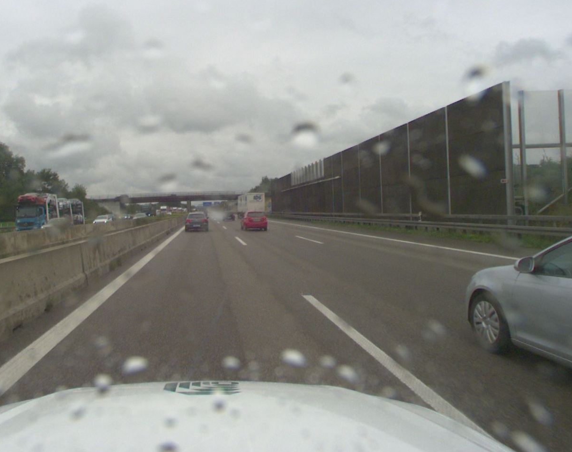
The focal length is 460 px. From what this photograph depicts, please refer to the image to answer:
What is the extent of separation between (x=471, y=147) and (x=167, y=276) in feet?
67.2

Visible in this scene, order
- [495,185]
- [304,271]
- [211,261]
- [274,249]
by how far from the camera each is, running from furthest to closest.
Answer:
[495,185]
[274,249]
[211,261]
[304,271]

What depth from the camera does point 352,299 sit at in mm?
8063

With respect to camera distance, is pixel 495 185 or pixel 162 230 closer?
pixel 495 185

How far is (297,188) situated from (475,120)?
147 ft

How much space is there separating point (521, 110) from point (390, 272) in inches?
712

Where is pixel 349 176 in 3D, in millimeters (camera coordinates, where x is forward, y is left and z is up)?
(45858, -5658, 4712)

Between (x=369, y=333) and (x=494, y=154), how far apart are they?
20.9 metres

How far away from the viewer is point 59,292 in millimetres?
7191

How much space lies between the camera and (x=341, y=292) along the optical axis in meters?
8.59

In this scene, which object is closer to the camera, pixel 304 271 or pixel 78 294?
pixel 78 294

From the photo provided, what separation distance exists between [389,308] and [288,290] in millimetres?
2040

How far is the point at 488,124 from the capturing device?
24579mm

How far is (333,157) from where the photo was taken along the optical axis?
5127cm

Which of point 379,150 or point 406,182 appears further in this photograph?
point 379,150

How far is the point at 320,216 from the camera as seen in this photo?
2033 inches

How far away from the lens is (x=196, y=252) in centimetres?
1628

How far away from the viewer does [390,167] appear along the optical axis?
119 ft

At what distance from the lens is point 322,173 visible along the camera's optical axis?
56.8 metres

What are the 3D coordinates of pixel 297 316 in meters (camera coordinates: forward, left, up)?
(6.63, -0.10, -1.25)

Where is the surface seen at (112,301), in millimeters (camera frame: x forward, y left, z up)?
(7454, 2958, -1275)

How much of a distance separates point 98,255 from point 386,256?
8926 millimetres

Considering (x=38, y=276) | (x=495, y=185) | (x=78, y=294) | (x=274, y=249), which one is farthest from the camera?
(x=495, y=185)
